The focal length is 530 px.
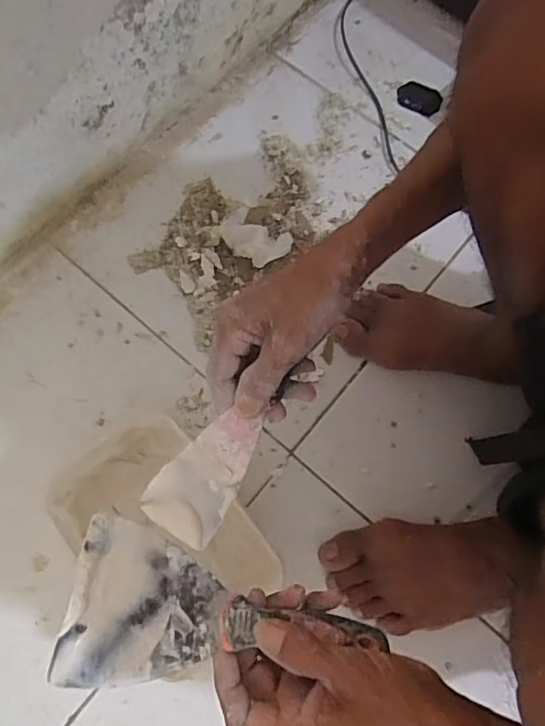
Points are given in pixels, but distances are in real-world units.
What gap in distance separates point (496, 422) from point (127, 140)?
522 millimetres

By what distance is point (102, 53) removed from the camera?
48.0 cm

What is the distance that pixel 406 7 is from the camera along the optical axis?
2.463 feet

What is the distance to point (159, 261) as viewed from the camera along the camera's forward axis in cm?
60.2

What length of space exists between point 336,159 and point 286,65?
158 millimetres

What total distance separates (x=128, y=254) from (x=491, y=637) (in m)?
0.538

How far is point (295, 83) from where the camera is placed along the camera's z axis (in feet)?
2.286

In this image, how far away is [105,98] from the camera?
522mm

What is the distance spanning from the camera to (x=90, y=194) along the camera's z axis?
0.616 m

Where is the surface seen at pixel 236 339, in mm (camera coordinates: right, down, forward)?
(-29, -19, 355)

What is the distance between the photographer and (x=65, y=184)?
569 mm

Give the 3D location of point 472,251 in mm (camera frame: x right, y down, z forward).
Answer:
(225, -136, 651)

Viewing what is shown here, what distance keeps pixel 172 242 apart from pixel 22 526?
0.343m

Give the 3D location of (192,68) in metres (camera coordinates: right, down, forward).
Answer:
(-0.103, -0.357, 0.612)

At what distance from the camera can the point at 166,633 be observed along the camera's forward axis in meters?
0.326

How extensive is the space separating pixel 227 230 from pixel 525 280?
0.326 meters

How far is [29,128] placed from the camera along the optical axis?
1.545ft

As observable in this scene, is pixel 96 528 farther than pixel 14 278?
No

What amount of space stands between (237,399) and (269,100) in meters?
0.483
